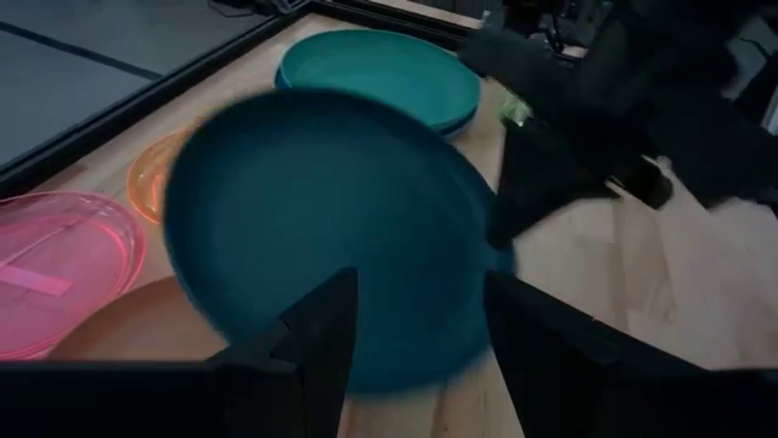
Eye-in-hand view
In this picture, the pink plate near (71, 235) is left of the gripper or right?
Answer: left
How much approach distance remains between the fingertips and the blue plate near (344, 198), in millimetres?
Answer: 139 millimetres
Operator question: is the blue plate near (344, 198) on the right of the gripper? Answer yes or no.
Answer: no
What's the approach distance from the fingertips to the pink plate near (71, 235), in millimetres?
Answer: 198 millimetres
